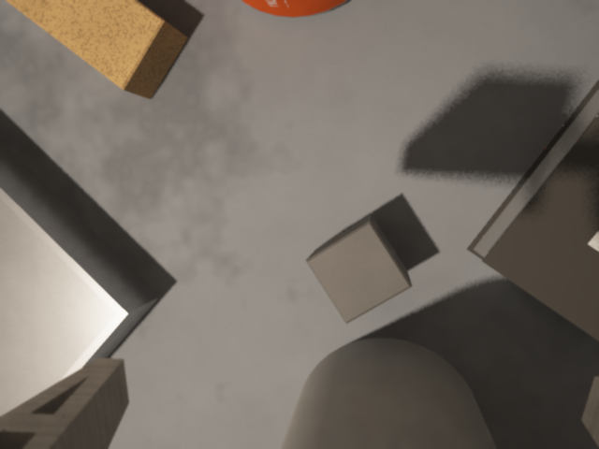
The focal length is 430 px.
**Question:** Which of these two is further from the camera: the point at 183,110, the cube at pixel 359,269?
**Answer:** point at 183,110

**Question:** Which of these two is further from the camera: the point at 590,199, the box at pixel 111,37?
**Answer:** box at pixel 111,37

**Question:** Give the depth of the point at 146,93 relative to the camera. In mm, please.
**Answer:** 200

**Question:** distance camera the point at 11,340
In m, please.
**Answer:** 0.232

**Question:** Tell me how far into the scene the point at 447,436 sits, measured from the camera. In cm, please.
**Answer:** 12.8

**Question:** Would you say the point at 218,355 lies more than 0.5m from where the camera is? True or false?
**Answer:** False.

